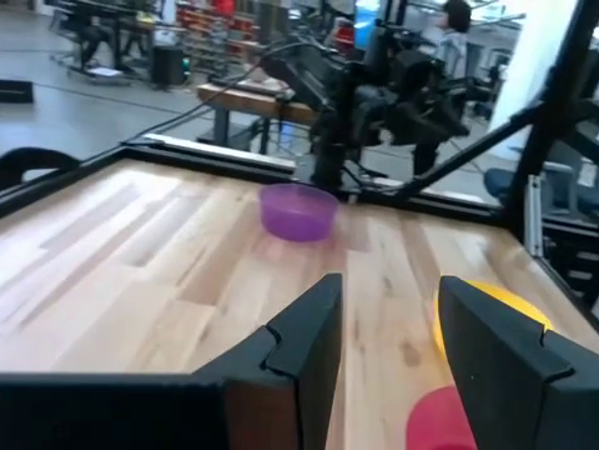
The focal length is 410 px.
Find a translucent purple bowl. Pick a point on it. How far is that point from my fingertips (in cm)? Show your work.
Where the fingertips would meet: at (391, 300), depth ≈ 11.0 cm
Translucent purple bowl: at (298, 223), depth ≈ 57.6 cm
Forward = object depth - fingertip depth = 57.6 - 11.0 = 46.6 cm
Right of the fingertips ≈ -8.8 cm
Down from the fingertips ≈ -2.8 cm
Total distance = √(forward² + right² + down²) = √(46.6² + (-8.8)² + (-2.8)²) = 47.5 cm
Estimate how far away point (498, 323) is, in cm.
7.6
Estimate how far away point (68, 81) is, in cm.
416.1
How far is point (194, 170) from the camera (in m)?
0.784
